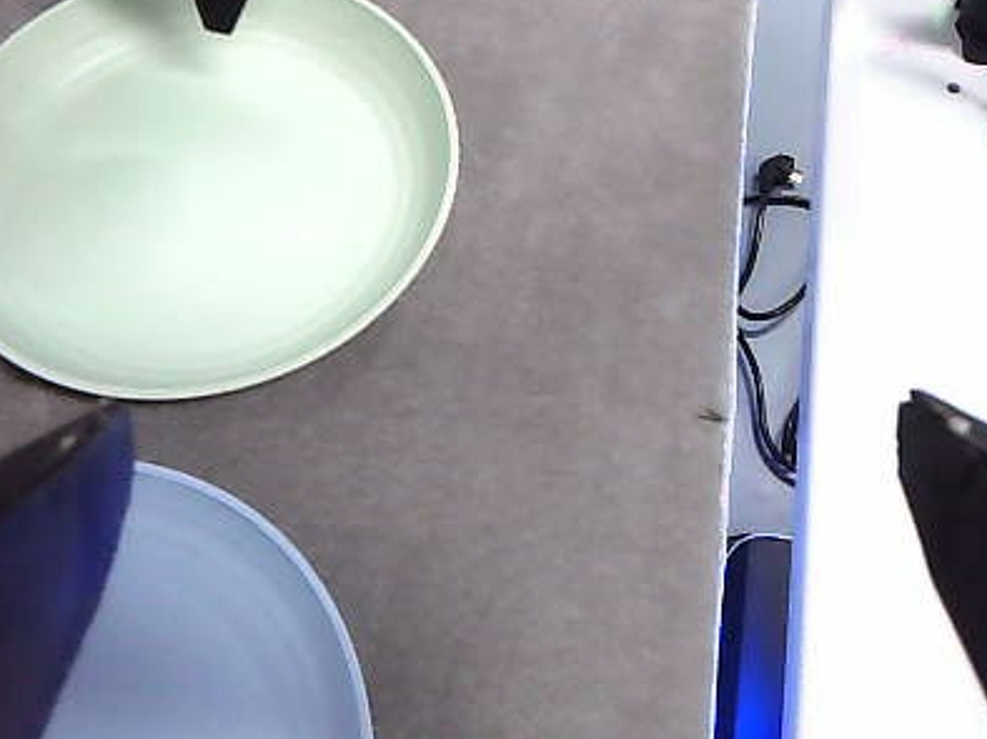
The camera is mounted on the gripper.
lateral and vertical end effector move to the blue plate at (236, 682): Left by 8.7 centimeters, down by 19.1 centimeters.
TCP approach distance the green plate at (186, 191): 31.2 centimeters.
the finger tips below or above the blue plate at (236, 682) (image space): Above.
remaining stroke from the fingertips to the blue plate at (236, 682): 16.5 centimeters.
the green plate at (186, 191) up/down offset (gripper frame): Down by 8.2 centimeters.
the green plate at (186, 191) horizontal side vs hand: Left.
